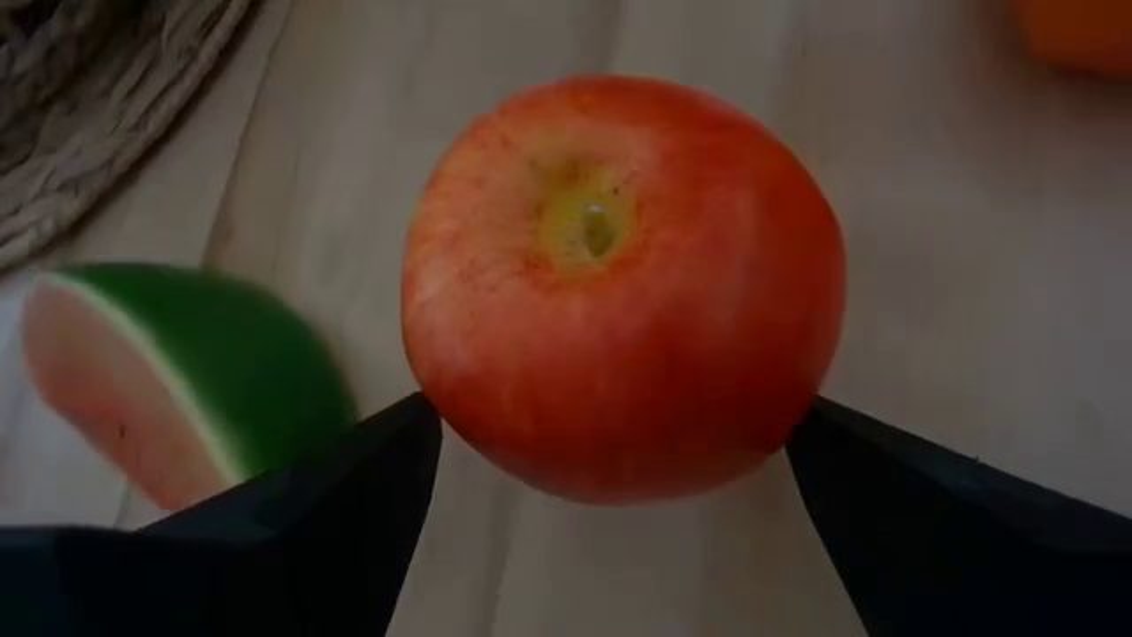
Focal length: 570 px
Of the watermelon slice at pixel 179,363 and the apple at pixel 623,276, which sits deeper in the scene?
The watermelon slice.
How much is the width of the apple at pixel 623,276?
2.7 in.
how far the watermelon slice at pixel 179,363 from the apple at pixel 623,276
4.5 in.
